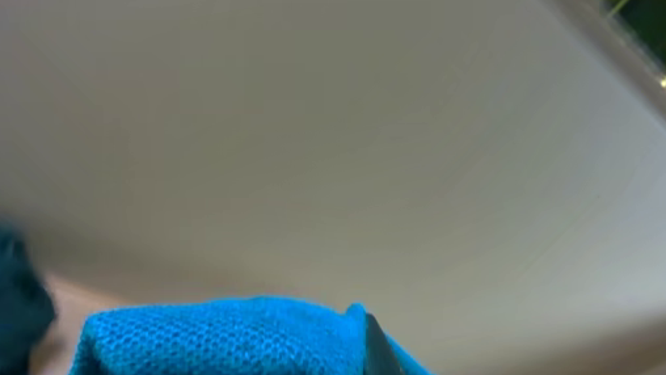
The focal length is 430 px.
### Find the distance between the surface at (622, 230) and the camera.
roughly 27.0 in

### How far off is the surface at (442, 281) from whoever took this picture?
roughly 29.3 in

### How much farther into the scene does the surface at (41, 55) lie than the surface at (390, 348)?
roughly 16.7 in

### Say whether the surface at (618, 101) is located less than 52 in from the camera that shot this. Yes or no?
yes

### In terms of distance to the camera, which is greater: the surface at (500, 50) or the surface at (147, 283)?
the surface at (147, 283)

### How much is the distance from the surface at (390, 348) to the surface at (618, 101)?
roughly 23.8 in

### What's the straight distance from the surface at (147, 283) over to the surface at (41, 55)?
roughly 15.1 in

